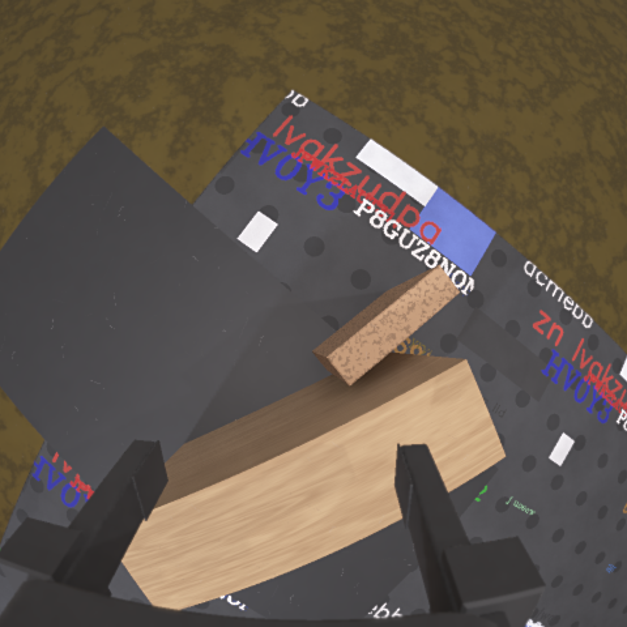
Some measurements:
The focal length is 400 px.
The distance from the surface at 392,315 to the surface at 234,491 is 5.0 in.
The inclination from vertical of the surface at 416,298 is 90 degrees.
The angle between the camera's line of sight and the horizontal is 85 degrees.
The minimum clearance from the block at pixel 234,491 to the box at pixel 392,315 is 0.2 in.
